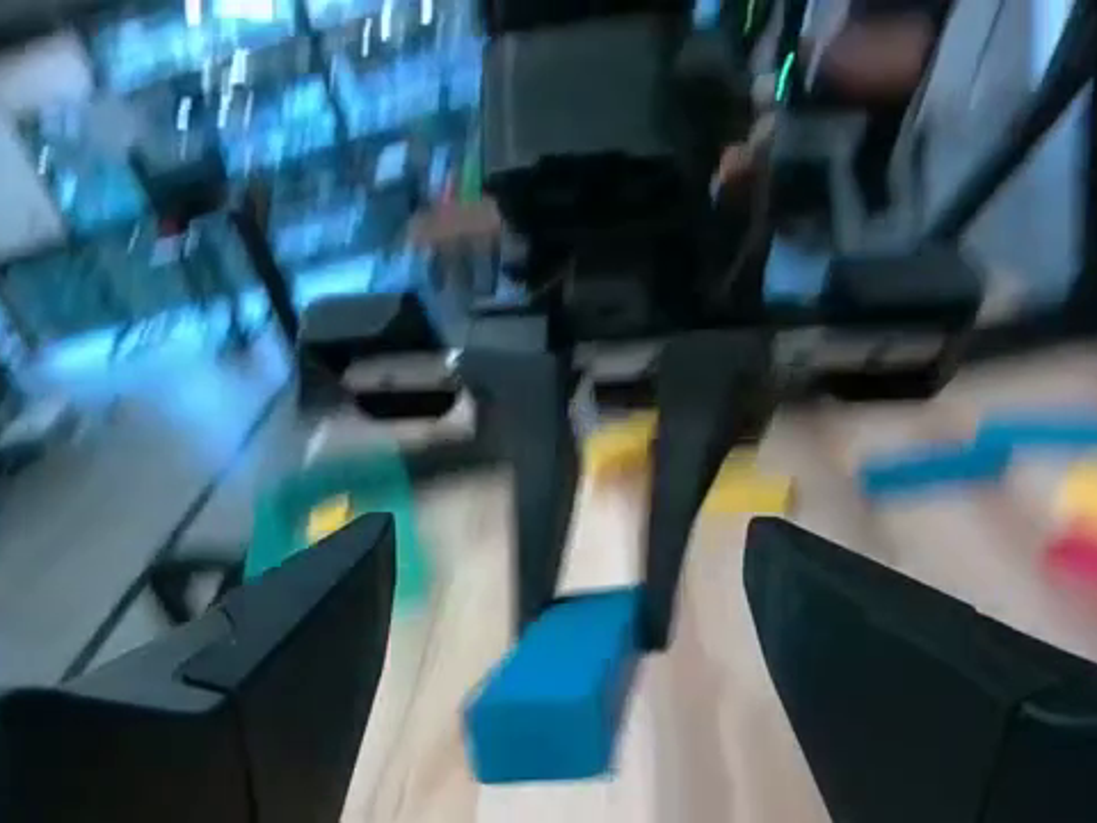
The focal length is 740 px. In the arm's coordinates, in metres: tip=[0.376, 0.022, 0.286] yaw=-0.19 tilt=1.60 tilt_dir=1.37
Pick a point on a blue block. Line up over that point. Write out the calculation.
Blue block: pixel (542, 712)
Going straight down, the gripper lands at: (630, 727)
Gap right in the picture ~ -0.013 m
Gap up in the picture ~ 0.004 m
Picture right, in the arm's axes = (cos(yaw), sin(yaw)) = (cos(-0.19), sin(-0.19)) = (0.982, -0.189)
Picture up, in the arm's axes = (-sin(yaw), cos(yaw)) = (0.189, 0.982)
Move = gap right * picture right + gap up * picture up = -0.013 * (0.982, -0.189) + 0.004 * (0.189, 0.982) = (-0.012, 0.006) m
Target = tip + move = (0.376, 0.022) + (-0.012, 0.006) = (0.364, 0.028) m
Length of the move = sqrt((-0.012)**2 + 0.006**2) = 0.013 m
Lined up before moving (within 0.02 m)? 0.013 < 0.02, so yes
